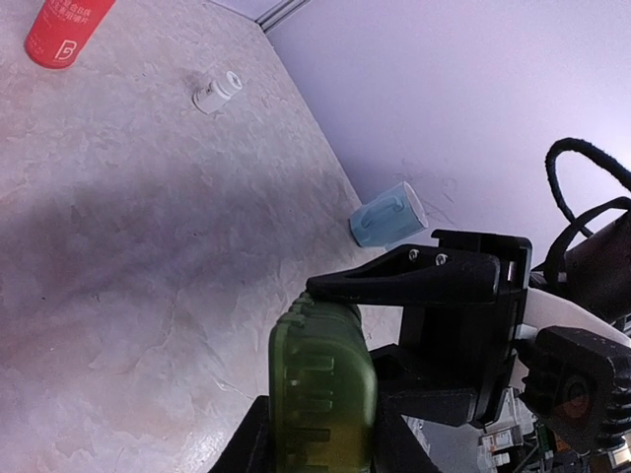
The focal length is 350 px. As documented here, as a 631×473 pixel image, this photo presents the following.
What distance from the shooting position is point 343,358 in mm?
71

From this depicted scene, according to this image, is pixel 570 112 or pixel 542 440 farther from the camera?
pixel 542 440

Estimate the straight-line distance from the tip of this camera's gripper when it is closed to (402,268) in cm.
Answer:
8.1

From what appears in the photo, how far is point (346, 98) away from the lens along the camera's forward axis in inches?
27.92

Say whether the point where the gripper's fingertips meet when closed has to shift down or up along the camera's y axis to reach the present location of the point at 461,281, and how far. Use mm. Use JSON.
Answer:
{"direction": "up", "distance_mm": 33}

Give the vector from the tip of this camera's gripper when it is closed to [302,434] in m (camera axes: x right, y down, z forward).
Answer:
(-0.005, -0.007, -0.025)

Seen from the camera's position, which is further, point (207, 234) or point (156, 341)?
point (207, 234)

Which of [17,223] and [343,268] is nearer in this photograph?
[17,223]

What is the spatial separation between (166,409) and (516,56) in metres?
0.78

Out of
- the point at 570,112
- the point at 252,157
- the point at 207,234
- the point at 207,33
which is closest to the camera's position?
the point at 207,234

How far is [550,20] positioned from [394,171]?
1.594 feet

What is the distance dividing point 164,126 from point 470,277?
29.1 centimetres

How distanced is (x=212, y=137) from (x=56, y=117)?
0.18 meters

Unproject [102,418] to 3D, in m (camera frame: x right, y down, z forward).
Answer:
(-0.121, 0.102, 0.152)

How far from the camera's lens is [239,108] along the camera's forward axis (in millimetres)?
432

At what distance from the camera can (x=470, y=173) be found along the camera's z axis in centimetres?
65.7

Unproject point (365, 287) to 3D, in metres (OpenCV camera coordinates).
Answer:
(0.019, 0.019, 0.133)

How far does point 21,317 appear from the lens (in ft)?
0.45

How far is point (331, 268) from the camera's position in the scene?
1.506 ft

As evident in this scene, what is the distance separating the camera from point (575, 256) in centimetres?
16.9

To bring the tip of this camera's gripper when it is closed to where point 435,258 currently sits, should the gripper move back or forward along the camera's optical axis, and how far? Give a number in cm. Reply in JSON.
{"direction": "forward", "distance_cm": 5.2}

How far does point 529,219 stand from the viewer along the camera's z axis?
0.63m

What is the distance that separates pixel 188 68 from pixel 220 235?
221 mm

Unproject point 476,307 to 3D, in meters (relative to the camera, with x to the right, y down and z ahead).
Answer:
(0.076, 0.034, 0.151)

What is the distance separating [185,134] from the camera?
32.0 cm

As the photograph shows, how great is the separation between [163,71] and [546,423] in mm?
423

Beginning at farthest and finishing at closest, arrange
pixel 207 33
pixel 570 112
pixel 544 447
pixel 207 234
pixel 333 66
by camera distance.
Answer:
pixel 544 447 > pixel 333 66 > pixel 570 112 > pixel 207 33 > pixel 207 234
